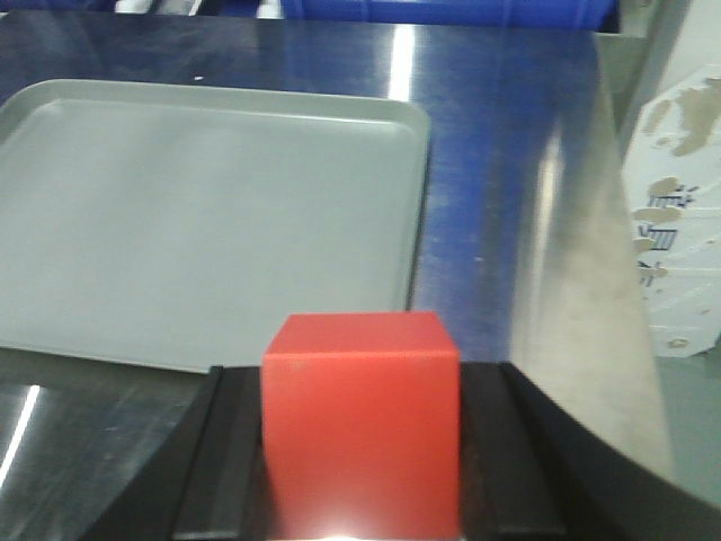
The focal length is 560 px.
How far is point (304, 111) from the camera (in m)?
0.422
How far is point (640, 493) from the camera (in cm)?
6.8
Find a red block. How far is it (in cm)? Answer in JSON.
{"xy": [361, 422], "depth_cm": 9.3}
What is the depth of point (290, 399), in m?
0.092
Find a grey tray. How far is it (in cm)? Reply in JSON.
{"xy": [203, 214], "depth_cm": 36.1}
